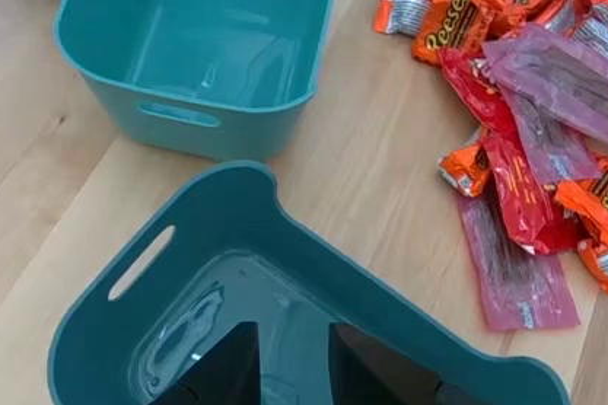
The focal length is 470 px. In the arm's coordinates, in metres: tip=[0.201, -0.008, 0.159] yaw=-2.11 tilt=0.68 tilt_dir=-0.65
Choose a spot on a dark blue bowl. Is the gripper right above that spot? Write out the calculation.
Dark blue bowl: at (146, 362)
Going straight down, the gripper lands at: (243, 393)
Offset right in the image: about -0.055 m
Offset up in the image: about 0.016 m
Image right, in the arm's axes = (cos(yaw), sin(yaw)) = (cos(-2.11), sin(-2.11)) = (-0.513, -0.858)
Image up, in the arm's axes = (-sin(yaw), cos(yaw)) = (0.858, -0.513)
Move = offset right * image right + offset up * image up = -0.055 * (-0.513, -0.858) + 0.016 * (0.858, -0.513) = (0.042, 0.039) m
Target = tip + move = (0.201, -0.008) + (0.042, 0.039) = (0.243, 0.031) m
Distance to move = sqrt(0.042^2 + 0.039^2) = 0.057 m
Lined up (within 0.02 m)? 0.057 >= 0.02, so no
